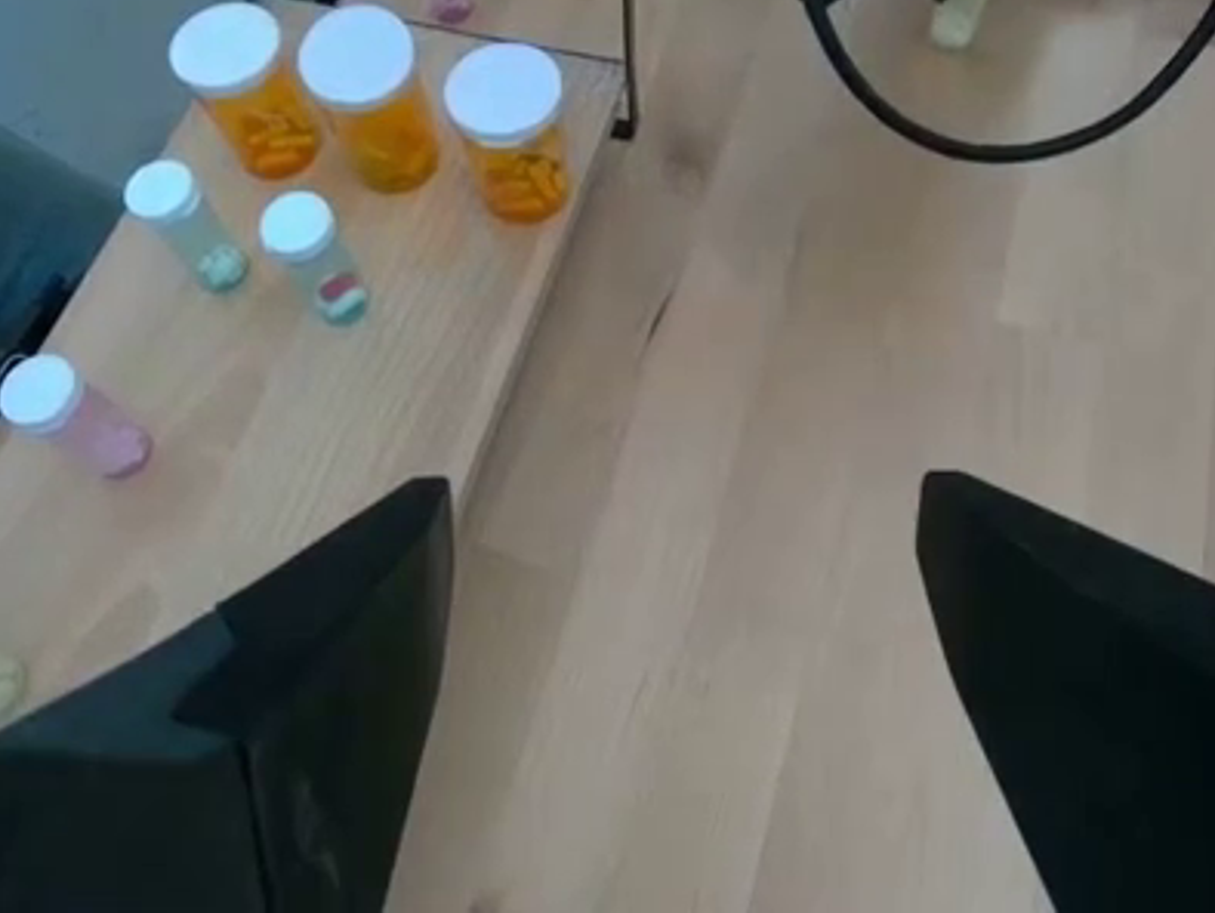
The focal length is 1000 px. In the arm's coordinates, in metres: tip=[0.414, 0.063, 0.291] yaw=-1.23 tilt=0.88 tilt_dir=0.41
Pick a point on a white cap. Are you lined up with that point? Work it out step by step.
White cap: at (504, 81)
Spot straight below the gripper: (705, 797)
Error right in the picture ~ -0.068 m
Error up in the picture ~ 0.240 m
Picture right, in the arm's axes = (cos(yaw), sin(yaw)) = (cos(-1.23), sin(-1.23)) = (0.334, -0.942)
Picture up, in the arm's axes = (-sin(yaw), cos(yaw)) = (0.942, 0.334)
Move = error right * picture right + error up * picture up = -0.068 * (0.334, -0.942) + 0.240 * (0.942, 0.334) = (0.203, 0.144) m
Target = tip + move = (0.414, 0.063) + (0.203, 0.144) = (0.617, 0.207) m
Length of the move = sqrt(0.203**2 + 0.144**2) = 0.249 m
Lined up (within 0.02 m)? 0.249 >= 0.02, so no
